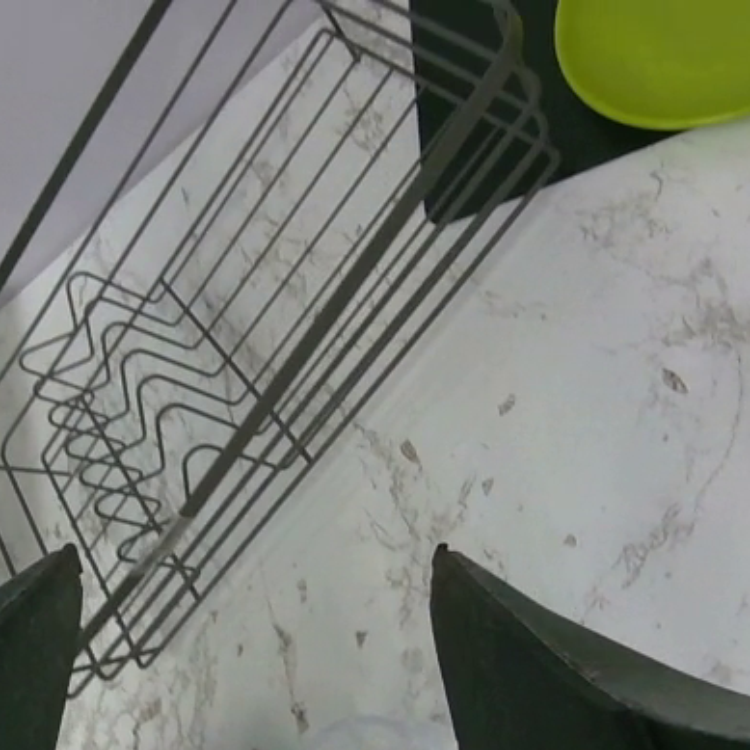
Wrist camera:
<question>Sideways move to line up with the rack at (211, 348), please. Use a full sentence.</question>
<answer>The TCP must translate sideways to align with the rack at (211, 348), by 32 millimetres left.</answer>
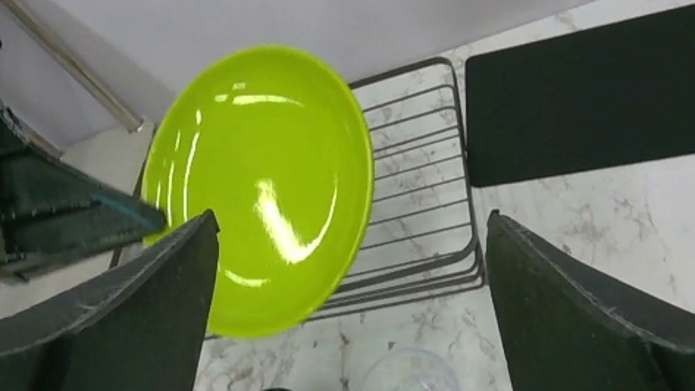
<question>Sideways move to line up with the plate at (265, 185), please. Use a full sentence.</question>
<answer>The TCP must translate sideways to align with the plate at (265, 185), by 47 millimetres left.</answer>
